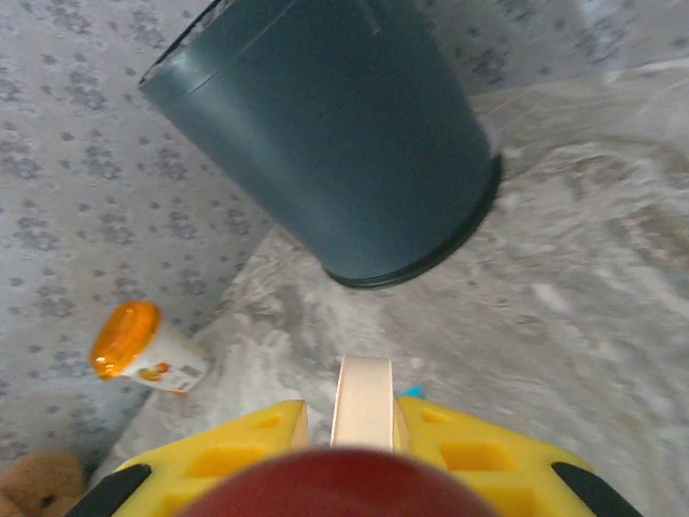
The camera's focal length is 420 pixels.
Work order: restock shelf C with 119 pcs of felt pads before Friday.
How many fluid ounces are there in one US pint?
There are 16 US fluid ounces in one US pint.

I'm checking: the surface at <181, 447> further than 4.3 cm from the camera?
Yes.

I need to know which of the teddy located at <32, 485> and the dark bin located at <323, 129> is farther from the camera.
teddy

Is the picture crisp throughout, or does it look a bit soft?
It looks a bit soft, with blurry detail in places.

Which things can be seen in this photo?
A dark bin, a lidded tub, part of a plush toy, yellow gripper jaws, a pale block and a rounded red object

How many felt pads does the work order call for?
119 pcs

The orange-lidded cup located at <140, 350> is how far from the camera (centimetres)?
44.9

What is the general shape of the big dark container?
A slightly tapered cylinder

